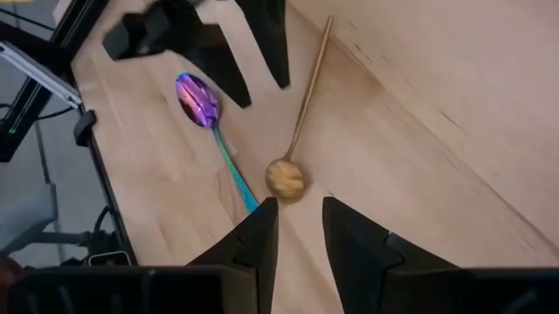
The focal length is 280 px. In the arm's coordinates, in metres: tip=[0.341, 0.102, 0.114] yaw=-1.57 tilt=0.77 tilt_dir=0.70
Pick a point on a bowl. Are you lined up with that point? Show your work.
Bowl: at (285, 179)
Going straight down, the gripper lands at: (379, 212)
Error right in the picture ≈ -0.077 m
Error up in the picture ≈ 0.029 m
Picture right, in the arm's axes = (cos(yaw), sin(yaw)) = (cos(-1.57), sin(-1.57)) = (0.001, -1.000)
Picture up, in the arm's axes = (-sin(yaw), cos(yaw)) = (1.000, 0.001)
Move = error right · picture right + error up · picture up = -0.077 · (0.001, -1.000) + 0.029 · (1.000, 0.001) = (0.029, 0.077) m
Target = tip + move = (0.341, 0.102) + (0.029, 0.077) = (0.370, 0.179) m
Length of the move = √(0.029² + 0.077²) = 0.082 m
Lined up (within 0.02 m)? 0.082 ≥ 0.02, so no
